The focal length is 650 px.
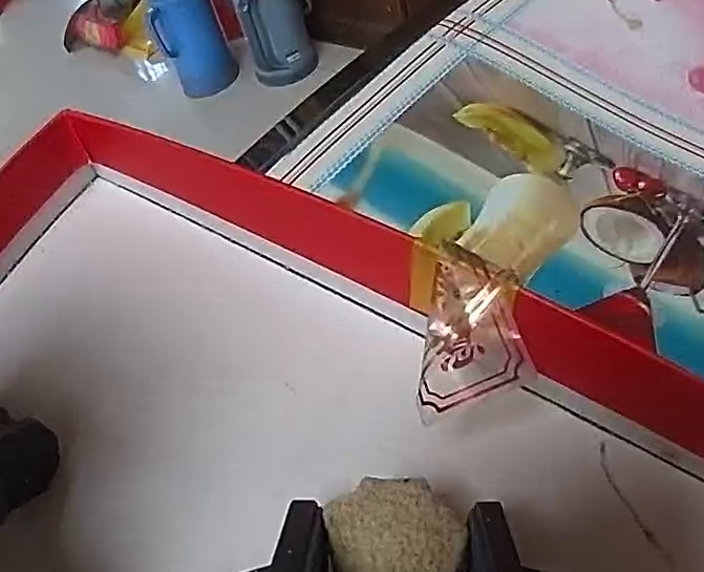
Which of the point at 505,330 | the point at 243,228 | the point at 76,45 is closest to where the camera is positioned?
the point at 505,330

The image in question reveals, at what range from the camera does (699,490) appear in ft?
0.39

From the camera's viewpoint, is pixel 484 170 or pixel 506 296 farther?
pixel 484 170

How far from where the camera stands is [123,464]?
143mm

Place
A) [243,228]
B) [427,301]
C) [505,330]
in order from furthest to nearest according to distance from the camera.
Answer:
[243,228] → [427,301] → [505,330]

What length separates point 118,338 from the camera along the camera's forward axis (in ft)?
0.54

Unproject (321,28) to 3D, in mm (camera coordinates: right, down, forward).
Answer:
(-84, -662, 1573)

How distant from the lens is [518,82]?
20.7 cm

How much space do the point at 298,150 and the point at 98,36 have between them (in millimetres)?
1995

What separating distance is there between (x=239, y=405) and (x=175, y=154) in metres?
0.07

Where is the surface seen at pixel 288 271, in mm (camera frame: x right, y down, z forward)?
(-16, -4, 166)

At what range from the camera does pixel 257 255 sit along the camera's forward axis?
0.17 m

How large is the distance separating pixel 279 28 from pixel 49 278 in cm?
137.1

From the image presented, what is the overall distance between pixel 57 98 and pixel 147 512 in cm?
198.2

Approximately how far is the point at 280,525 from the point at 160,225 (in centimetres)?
9.7

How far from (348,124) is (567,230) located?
0.08 metres

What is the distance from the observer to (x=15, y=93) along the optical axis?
1.92m

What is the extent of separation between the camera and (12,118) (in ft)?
5.94

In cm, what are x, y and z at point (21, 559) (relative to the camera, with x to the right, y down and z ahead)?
(-8.2, 6.4, 13.2)

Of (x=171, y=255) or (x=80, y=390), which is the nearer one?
(x=80, y=390)

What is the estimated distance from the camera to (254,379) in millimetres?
151

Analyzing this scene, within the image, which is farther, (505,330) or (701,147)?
(701,147)

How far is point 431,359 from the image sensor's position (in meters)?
0.12
